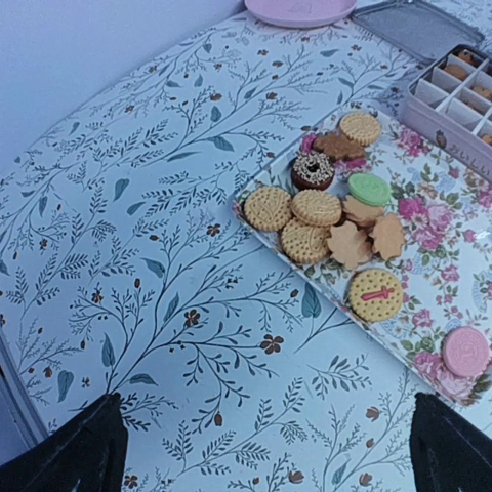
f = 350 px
For a narrow frame that holds only half the photo, right or left, which half should go in so the golden cookie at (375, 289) is included?
A) right
B) left

A)

Suppose a check flags an error unless the golden cookie sits left of the gripper from the camera's view. Would the check pass?
A) yes
B) no

B)

Suppose you trimmed away the right half of the picture. Would most of the floral tray at (473, 265) remain?
A) no
B) yes

A)

